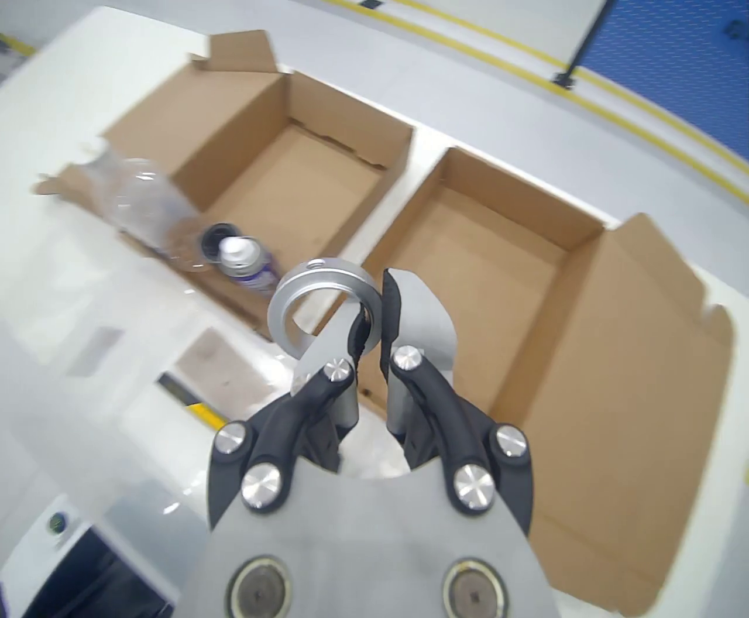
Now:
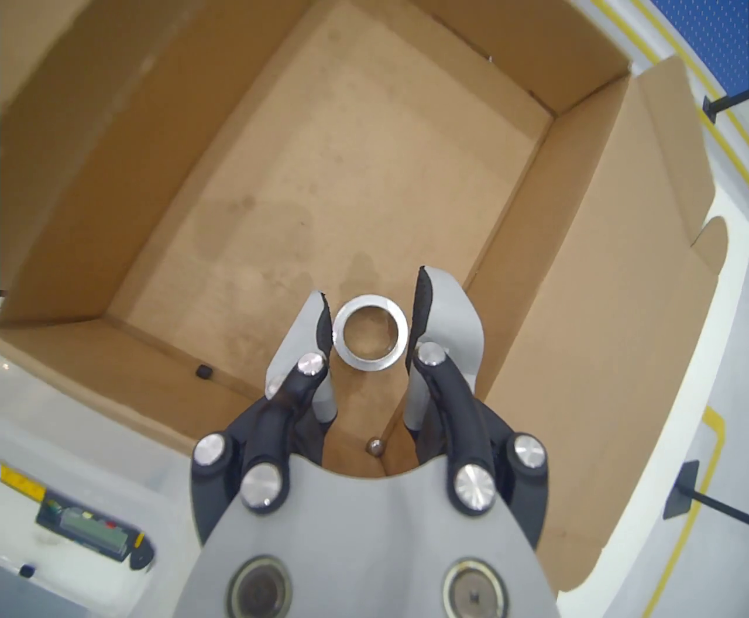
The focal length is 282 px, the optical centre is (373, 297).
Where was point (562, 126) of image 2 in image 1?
[572, 257]
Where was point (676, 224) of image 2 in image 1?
[673, 314]
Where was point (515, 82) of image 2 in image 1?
[539, 235]
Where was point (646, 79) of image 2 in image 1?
[617, 231]
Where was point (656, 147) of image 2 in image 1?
[636, 267]
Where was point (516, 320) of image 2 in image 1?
[545, 367]
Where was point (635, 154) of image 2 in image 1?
[616, 274]
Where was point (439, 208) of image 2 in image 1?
[497, 307]
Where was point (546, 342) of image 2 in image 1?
[567, 381]
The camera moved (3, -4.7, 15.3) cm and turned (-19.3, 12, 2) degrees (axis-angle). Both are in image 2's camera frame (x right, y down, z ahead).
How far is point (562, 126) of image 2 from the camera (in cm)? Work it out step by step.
In image 1: (572, 257)
Lens distortion: too large to triangulate
Estimated depth ≈ 21.0 cm
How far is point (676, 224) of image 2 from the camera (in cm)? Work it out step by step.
In image 1: (673, 314)
Lens distortion: too large to triangulate
Estimated depth ≈ 23.0 cm
